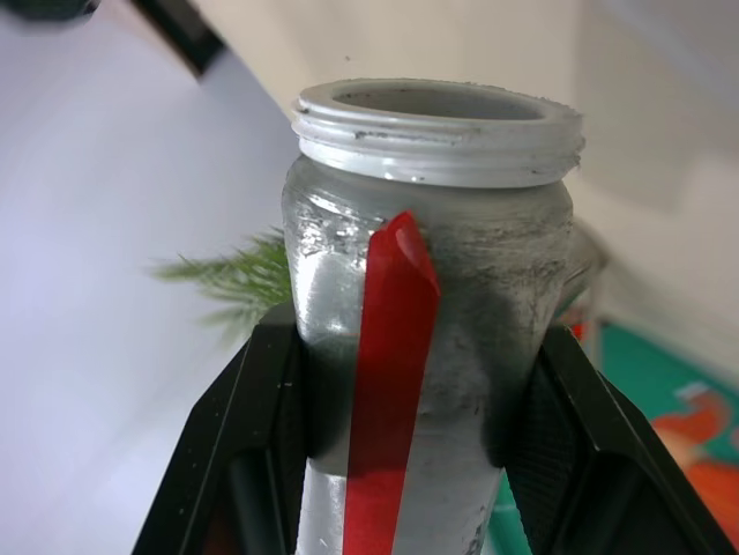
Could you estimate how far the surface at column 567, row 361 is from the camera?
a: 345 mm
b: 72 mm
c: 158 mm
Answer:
b
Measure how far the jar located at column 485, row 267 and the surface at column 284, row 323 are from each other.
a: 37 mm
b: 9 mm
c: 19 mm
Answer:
a
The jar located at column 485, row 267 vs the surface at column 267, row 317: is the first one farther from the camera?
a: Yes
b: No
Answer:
b
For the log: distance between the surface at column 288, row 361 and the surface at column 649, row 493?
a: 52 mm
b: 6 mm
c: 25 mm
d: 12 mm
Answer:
a
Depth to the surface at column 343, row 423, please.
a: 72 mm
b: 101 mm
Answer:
a
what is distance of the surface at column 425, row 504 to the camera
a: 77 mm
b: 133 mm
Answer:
a
